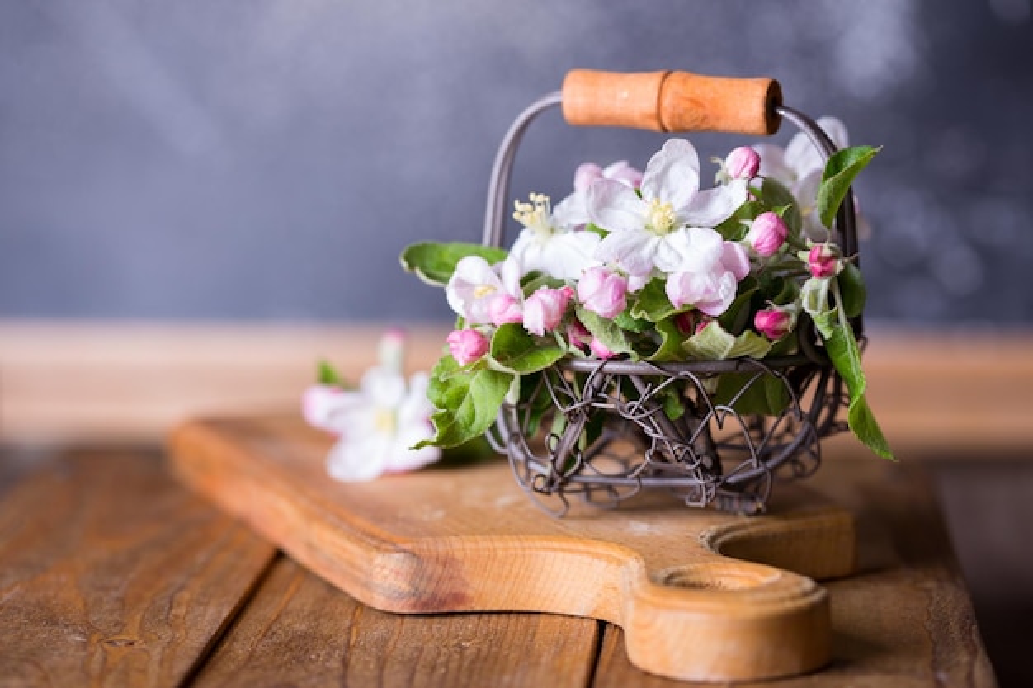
the white blossom flower near (659, 208) length estimate: 4.6 centimetres.
distance camera to the white blossom flower near (659, 208): 59.5 centimetres.
the metal basket near (629, 396) breadth: 12.2 centimetres.
the wooden basket handle near (672, 101) max extent: 6.5 centimetres.
Euclidean the green leaf near (853, 383)–the wooden basket handle near (672, 101): 10.5 centimetres.
lens-to-green leaf near (853, 383) distance: 59.7 centimetres.
